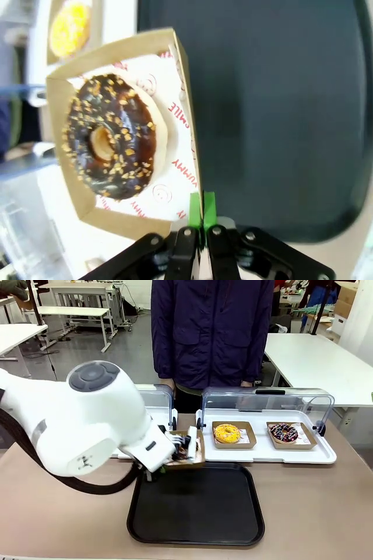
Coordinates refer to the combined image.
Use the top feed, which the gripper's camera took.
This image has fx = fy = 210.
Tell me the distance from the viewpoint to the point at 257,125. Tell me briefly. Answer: Depth: 21.1 centimeters.
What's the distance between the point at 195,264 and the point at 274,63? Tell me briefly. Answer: 19.3 centimeters or so.
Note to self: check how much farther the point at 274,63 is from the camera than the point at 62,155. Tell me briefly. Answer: 2.9 centimeters more distance.
